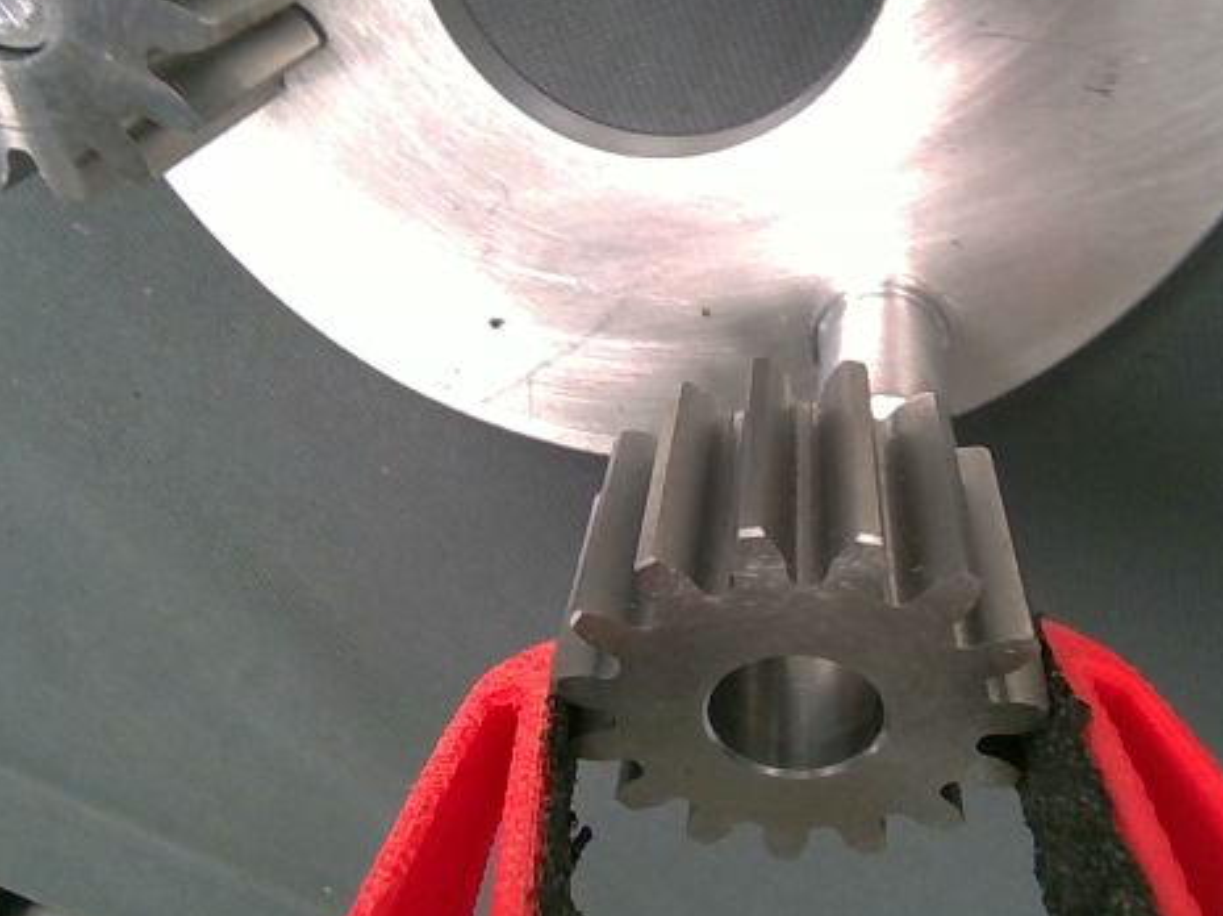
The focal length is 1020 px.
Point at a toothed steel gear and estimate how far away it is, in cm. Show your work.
Position in the image: (795, 648)
Opposite edges: (560, 670), (1014, 555)
Apparent size = √((1014 − 560)² + (670 − 555)²) = 468 px
Physical size ≈ 3.9 cm
Depth = focal length × physical size ÷ apparent size = 1020 × 3.9 ÷ 468 = 8.5 cm
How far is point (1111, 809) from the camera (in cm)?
7.2
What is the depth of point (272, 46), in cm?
10.6
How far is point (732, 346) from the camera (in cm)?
13.2
